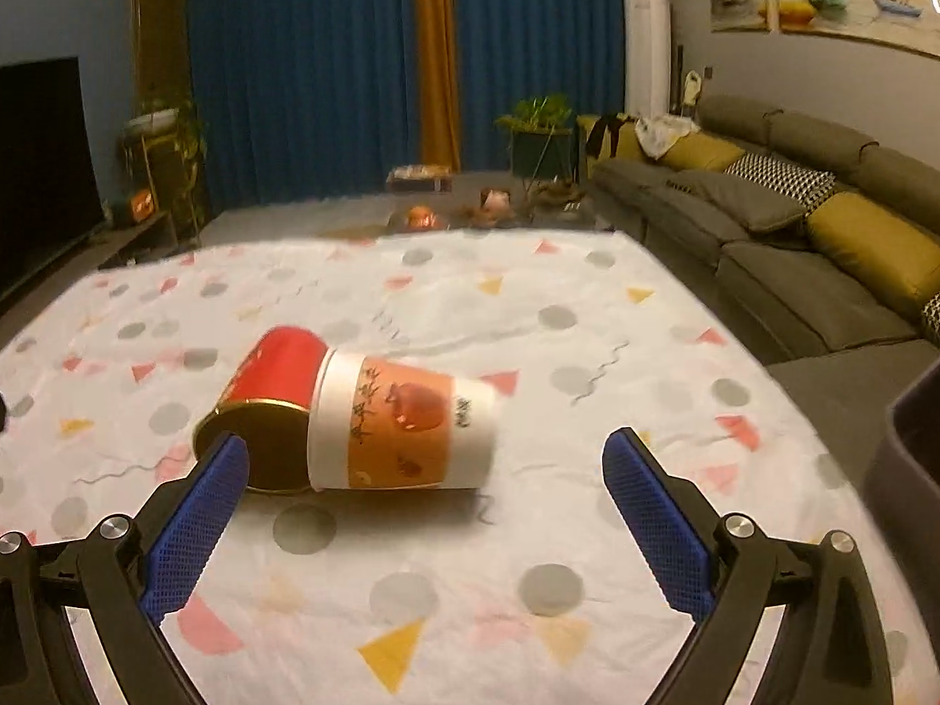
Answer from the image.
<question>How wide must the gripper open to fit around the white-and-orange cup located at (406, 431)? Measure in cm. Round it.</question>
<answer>6 cm.</answer>
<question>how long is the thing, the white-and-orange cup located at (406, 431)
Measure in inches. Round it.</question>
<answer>3 in.</answer>
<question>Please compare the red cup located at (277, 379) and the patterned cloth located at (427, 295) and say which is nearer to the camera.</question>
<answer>The red cup.</answer>
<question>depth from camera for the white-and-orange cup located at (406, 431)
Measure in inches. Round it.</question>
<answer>7 in.</answer>
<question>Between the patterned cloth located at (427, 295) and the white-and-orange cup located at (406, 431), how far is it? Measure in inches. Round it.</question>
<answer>9 in.</answer>
